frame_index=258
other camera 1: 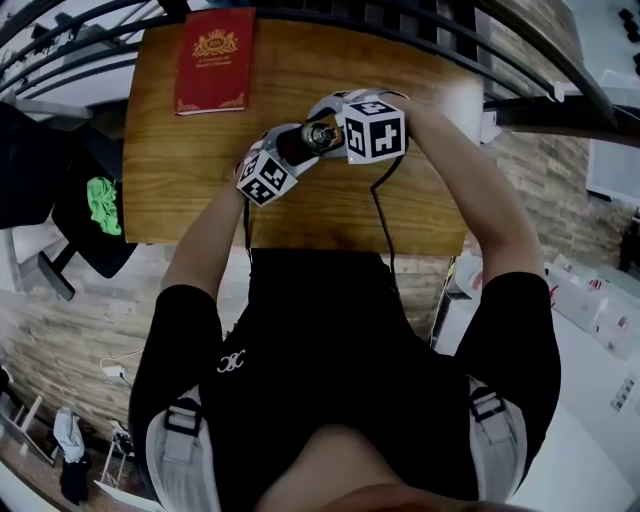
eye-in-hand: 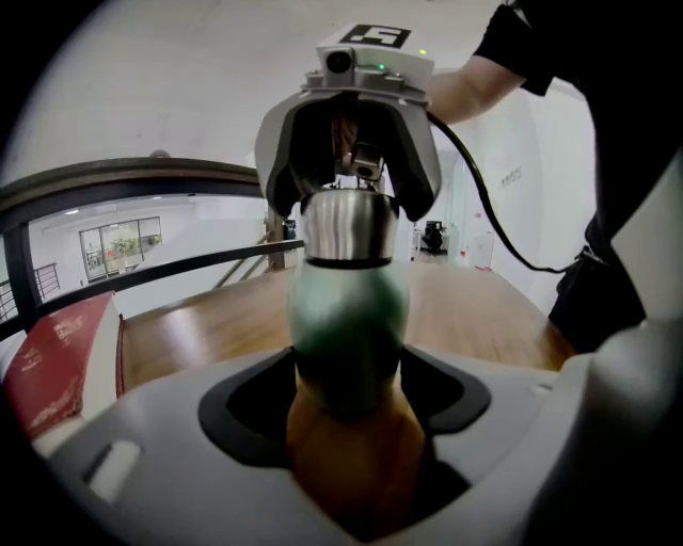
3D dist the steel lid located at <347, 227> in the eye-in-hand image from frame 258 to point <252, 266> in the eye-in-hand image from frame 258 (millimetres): 2071
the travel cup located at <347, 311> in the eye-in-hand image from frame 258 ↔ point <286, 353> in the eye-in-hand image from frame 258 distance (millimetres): 57
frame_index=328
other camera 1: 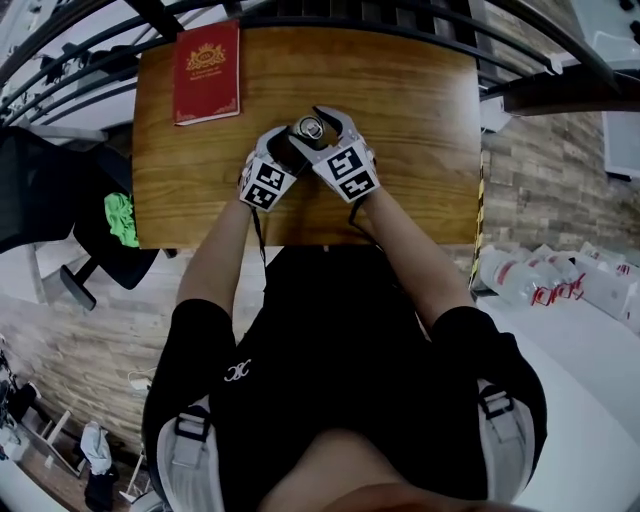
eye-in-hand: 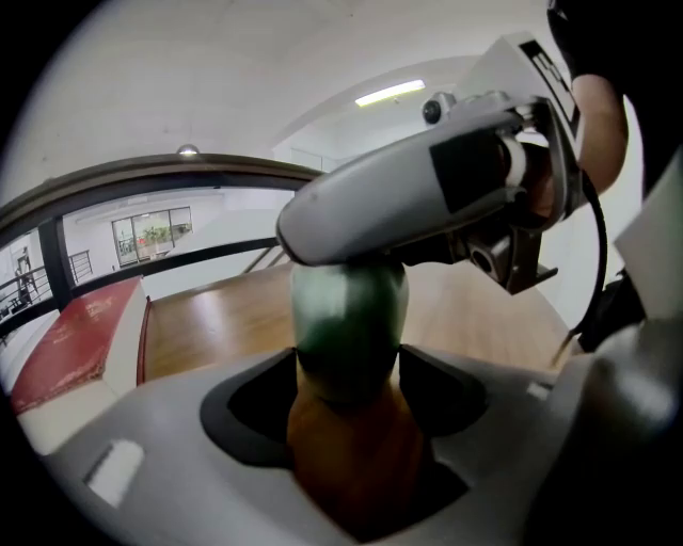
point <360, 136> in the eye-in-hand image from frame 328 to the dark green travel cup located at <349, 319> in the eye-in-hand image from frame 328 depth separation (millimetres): 2755
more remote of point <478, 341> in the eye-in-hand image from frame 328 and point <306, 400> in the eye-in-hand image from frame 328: point <478, 341> in the eye-in-hand image from frame 328
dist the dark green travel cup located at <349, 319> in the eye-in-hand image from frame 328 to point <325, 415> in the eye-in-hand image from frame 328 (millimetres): 69
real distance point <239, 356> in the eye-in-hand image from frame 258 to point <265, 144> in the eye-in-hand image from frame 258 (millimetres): 170
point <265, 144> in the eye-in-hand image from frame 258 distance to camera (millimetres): 66
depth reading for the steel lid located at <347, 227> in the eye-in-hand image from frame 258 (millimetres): 71
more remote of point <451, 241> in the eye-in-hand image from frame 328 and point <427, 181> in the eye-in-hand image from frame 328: point <451, 241> in the eye-in-hand image from frame 328
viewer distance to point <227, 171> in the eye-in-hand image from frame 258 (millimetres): 292
